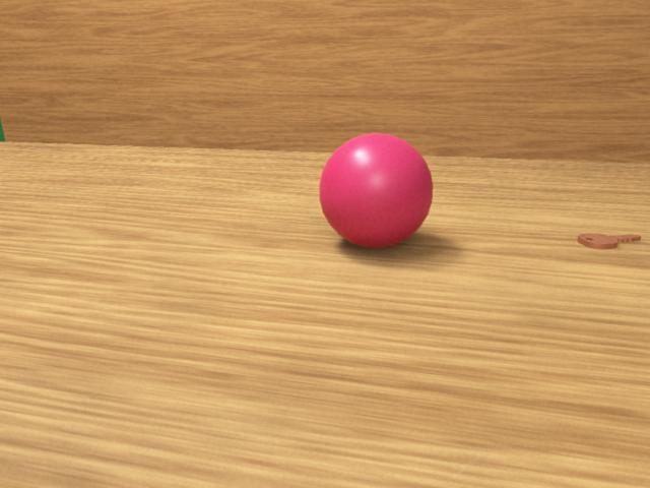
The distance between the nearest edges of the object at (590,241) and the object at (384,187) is 96 mm.
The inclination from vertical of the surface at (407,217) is 14°.
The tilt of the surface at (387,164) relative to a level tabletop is 50°.
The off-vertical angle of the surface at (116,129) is 0°.
